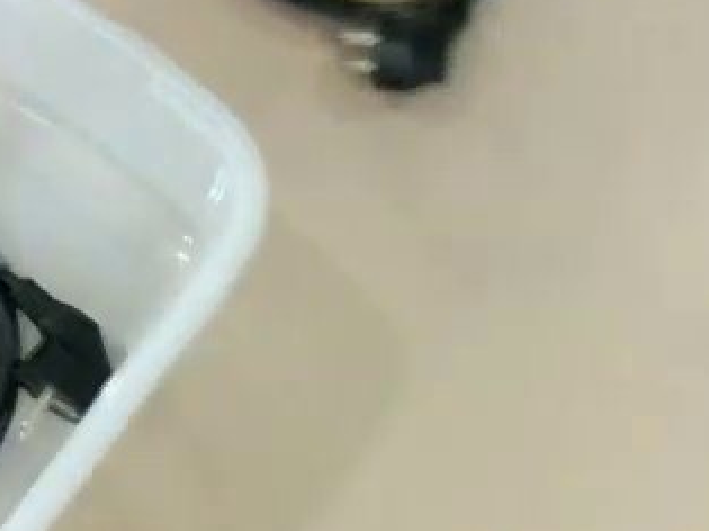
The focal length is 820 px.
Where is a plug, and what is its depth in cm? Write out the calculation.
Pixel: (68, 365)
Edge pixels: (22, 386), (75, 306)
Span in the image = √((75 - 22)² + (386 - 306)²) = 96 px
Actual span ≈ 4.1 cm
Distance from the camera = focal length · actual span / span in the image = 820 · 4.1 / 96 = 35.0 cm
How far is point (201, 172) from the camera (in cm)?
30.2
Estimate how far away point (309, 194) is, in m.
0.39
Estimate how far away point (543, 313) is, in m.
0.39
